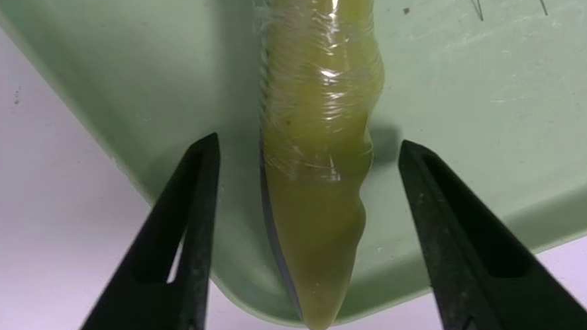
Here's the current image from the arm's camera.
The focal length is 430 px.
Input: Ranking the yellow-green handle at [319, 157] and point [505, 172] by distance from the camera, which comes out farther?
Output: Farther: point [505, 172]
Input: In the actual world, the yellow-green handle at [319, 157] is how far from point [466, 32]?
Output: ~5.6 cm
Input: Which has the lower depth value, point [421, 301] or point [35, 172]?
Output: Point [35, 172] is closer to the camera.
